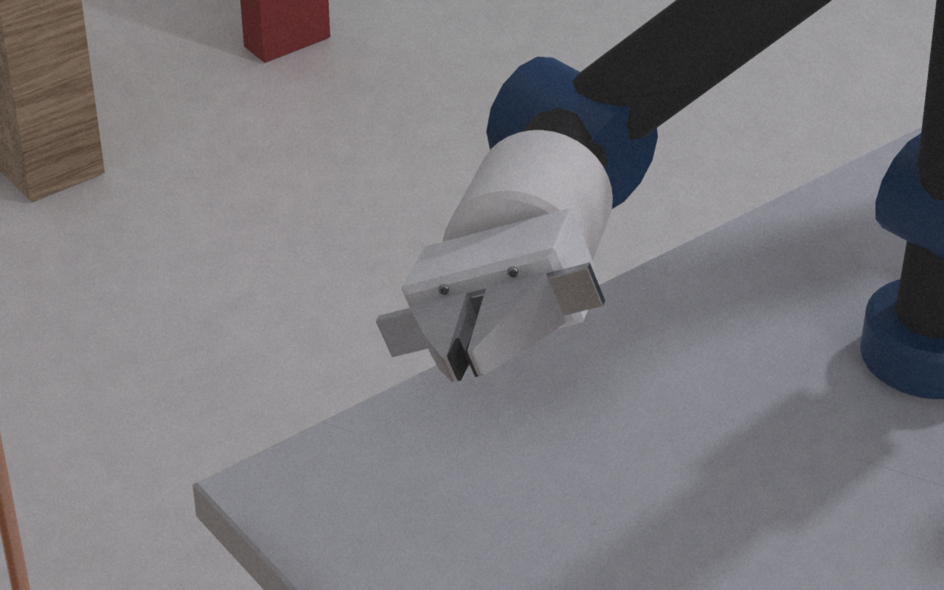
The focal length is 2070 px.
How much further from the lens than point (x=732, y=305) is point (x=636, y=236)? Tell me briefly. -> Approximately 1.442 meters.
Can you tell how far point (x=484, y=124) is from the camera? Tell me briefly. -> Depth: 2.920 meters.
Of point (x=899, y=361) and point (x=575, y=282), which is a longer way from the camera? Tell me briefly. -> Probably point (x=899, y=361).
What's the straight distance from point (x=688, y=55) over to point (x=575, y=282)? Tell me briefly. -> About 0.191 meters apart.
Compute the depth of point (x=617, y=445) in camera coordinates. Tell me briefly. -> Roughly 1.178 meters.
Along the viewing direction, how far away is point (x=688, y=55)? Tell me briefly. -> The depth is 1.039 meters.
